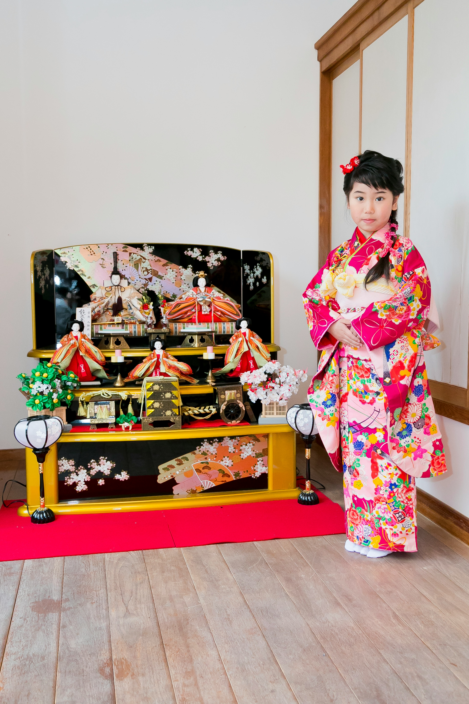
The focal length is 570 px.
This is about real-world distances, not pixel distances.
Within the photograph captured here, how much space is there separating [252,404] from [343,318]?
1.03 metres

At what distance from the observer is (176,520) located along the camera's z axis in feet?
8.02

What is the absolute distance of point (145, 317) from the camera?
317 centimetres

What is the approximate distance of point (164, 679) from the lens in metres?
1.42

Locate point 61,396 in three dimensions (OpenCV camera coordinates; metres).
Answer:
(-0.77, 0.20, 2.54)

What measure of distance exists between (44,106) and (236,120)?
3.64 feet

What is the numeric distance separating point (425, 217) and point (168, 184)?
1.55 meters

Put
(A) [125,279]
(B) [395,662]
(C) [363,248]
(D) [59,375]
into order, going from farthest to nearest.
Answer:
(A) [125,279] > (D) [59,375] > (C) [363,248] > (B) [395,662]

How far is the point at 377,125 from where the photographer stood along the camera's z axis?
2.96m

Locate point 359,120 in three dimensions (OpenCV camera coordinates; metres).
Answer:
(0.70, -1.28, 3.16)

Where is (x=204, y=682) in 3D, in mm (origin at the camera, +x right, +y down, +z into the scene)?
(-75, 812, 1406)

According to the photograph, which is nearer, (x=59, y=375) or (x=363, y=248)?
(x=363, y=248)

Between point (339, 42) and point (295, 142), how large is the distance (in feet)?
1.93

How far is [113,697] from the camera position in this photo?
1353mm

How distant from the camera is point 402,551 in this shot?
6.83 ft

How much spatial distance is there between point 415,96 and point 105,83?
68.7 inches

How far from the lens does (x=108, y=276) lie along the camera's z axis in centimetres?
321

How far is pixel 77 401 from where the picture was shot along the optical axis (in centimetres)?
278

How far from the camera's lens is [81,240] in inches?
130

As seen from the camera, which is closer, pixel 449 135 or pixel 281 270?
pixel 449 135

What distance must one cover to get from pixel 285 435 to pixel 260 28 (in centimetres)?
245

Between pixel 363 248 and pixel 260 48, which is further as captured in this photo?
pixel 260 48

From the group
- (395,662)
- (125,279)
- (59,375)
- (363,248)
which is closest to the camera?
(395,662)
